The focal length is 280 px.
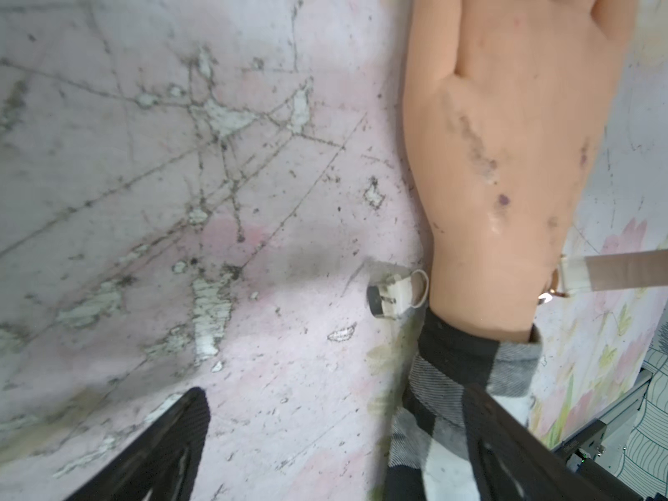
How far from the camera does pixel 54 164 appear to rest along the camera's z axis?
0.072 m

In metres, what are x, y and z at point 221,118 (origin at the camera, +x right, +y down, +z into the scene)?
(-0.035, -0.038, 0.086)

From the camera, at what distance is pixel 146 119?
78 mm

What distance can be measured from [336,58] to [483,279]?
3.91 inches

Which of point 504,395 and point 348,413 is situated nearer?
point 504,395

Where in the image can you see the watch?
(633, 270)

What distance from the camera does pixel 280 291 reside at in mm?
112

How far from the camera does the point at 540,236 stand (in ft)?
0.375

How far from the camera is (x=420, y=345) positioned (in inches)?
5.71

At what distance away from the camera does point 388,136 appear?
0.115m

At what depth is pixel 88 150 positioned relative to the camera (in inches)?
2.90

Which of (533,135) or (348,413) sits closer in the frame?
(533,135)

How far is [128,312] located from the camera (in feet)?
0.291

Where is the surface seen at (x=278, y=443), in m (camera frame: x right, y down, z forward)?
(-0.026, 0.084, 0.132)

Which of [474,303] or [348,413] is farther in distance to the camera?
[348,413]

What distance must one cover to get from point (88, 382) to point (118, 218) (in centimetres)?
5.0

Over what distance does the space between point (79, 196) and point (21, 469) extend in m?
0.081

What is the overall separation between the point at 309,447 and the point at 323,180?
0.123 metres
